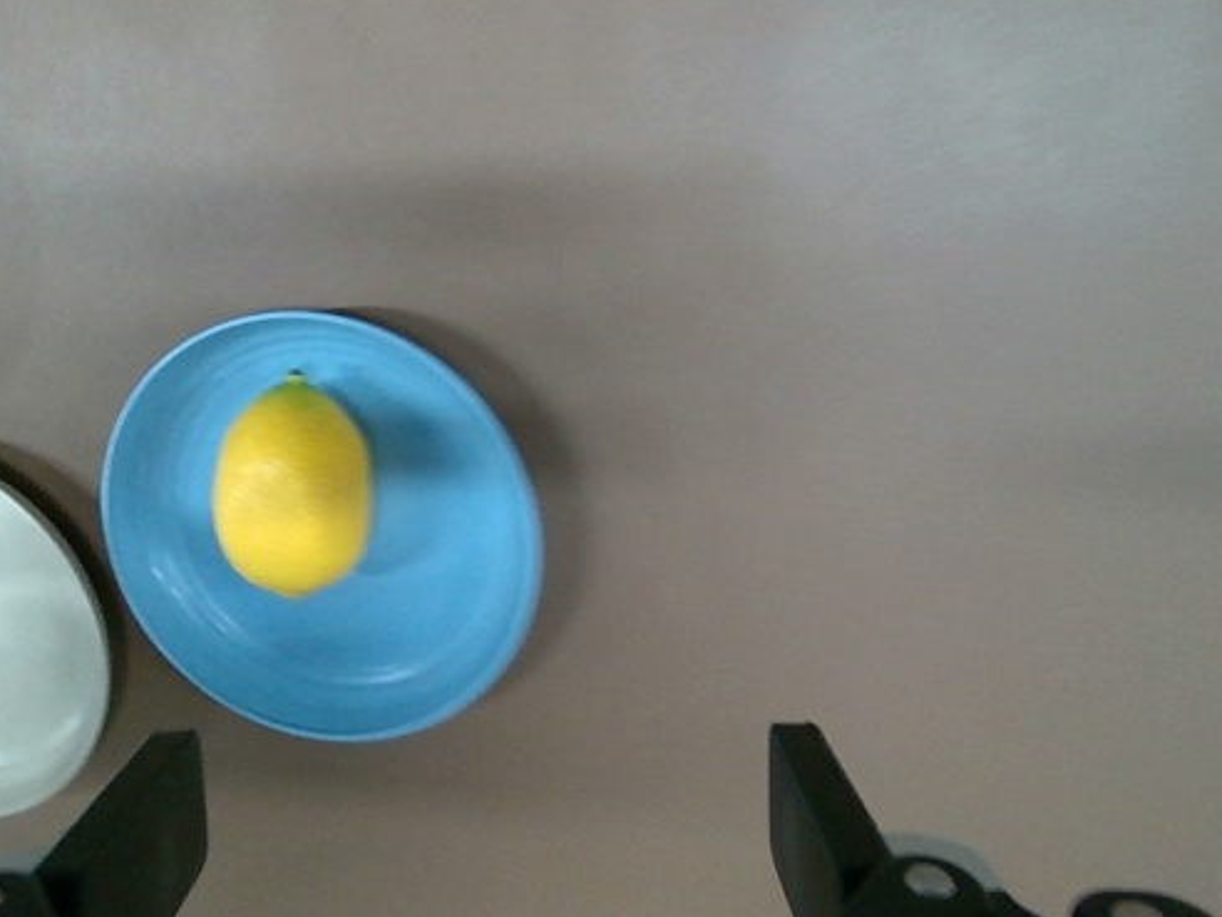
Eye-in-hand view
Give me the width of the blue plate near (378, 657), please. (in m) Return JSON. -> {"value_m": 0.195}
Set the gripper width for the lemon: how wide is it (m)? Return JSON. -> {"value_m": 0.070}
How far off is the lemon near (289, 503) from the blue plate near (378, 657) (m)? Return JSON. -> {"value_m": 0.110}
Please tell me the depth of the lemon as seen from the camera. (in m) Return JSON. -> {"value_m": 0.363}
